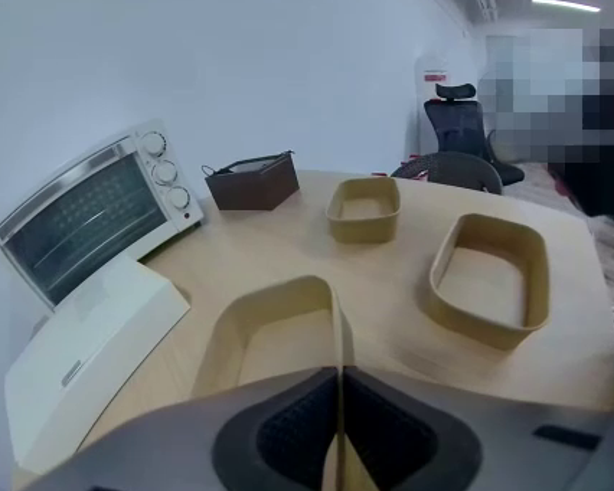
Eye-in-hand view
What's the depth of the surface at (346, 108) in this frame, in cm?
Looks like 107.8 centimeters.

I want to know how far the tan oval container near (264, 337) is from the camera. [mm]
The tan oval container near (264, 337) sits about 175 millimeters away.

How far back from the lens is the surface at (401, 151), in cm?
160.0 centimeters from the camera.

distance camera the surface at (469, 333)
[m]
0.157 meters.

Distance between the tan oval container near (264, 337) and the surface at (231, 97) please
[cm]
approx 83.3 centimeters

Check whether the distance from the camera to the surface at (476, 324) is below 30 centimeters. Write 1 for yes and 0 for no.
1

